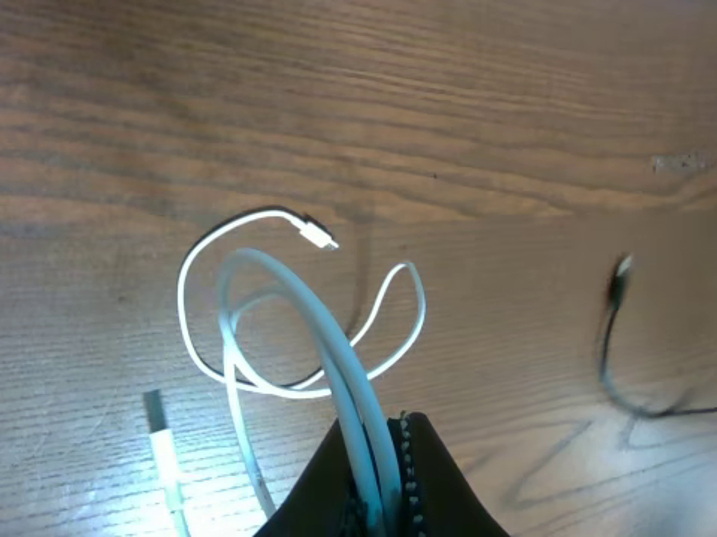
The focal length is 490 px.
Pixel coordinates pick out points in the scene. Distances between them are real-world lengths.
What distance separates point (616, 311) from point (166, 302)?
36.4 centimetres

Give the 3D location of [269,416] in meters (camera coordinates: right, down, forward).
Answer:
(-0.052, 0.088, 0.291)

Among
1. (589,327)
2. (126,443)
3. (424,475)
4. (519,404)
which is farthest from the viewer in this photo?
(589,327)

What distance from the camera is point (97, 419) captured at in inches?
9.93

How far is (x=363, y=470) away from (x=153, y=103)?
0.235 meters

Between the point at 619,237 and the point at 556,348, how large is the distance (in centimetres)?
11.4

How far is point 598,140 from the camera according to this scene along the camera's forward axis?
1.275ft

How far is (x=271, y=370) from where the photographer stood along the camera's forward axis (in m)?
0.289

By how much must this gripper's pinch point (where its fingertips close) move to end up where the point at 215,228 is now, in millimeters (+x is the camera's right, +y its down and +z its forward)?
(-81, -55, 174)

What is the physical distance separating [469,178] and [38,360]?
274 millimetres

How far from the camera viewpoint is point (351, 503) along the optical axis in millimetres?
70

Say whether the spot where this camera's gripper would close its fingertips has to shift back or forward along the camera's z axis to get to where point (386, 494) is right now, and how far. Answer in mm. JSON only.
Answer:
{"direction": "back", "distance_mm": 20}

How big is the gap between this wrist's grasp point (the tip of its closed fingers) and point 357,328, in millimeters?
215

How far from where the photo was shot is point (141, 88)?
248mm

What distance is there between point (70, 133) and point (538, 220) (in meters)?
0.307

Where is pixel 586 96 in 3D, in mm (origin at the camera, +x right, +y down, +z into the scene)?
(183, -139, 380)

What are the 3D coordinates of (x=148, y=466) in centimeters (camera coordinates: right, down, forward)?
(-11.2, 10.6, 26.5)

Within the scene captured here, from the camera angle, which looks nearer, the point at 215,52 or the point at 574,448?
the point at 215,52

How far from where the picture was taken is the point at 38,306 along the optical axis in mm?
238

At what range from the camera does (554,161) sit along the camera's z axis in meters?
0.370

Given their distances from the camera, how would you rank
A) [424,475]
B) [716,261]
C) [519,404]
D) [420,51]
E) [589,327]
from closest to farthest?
[424,475] < [420,51] < [519,404] < [589,327] < [716,261]

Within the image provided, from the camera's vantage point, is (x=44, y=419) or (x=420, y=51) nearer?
(x=44, y=419)

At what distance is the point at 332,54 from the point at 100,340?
20.3 centimetres

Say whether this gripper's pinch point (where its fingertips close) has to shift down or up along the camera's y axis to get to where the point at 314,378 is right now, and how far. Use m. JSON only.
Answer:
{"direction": "down", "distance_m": 0.034}

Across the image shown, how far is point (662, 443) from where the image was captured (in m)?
0.462

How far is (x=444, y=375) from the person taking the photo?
13.47 inches
